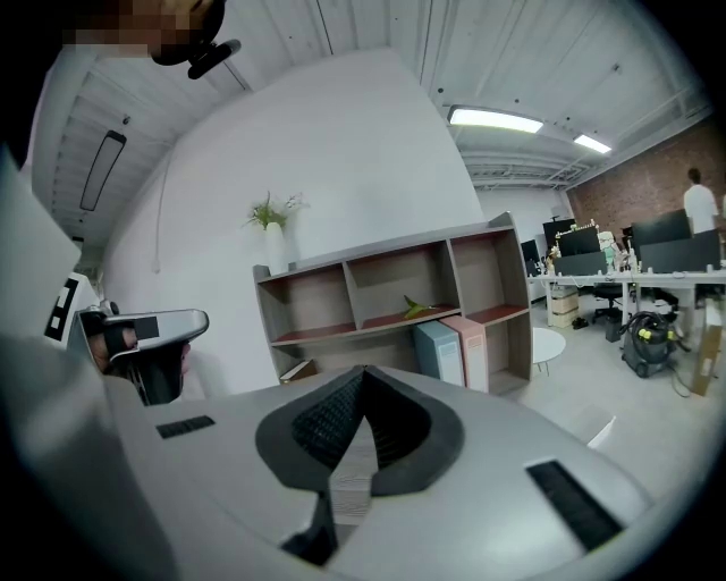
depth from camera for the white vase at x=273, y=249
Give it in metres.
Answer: The camera is separated from the white vase at x=273, y=249 by 0.545 meters.
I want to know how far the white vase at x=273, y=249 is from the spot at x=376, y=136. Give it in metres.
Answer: From the white vase at x=273, y=249 to the spot at x=376, y=136 it is 0.630 meters.
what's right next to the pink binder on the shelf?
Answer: A blue-grey binder
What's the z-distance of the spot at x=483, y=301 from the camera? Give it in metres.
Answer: The distance from the camera to the spot at x=483, y=301 is 0.566 meters.
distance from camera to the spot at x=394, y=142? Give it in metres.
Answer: The camera is separated from the spot at x=394, y=142 by 0.595 meters.
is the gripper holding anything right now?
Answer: No, there's nothing visible held between its fingers.
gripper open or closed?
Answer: Partly open, with a gap between the fingers
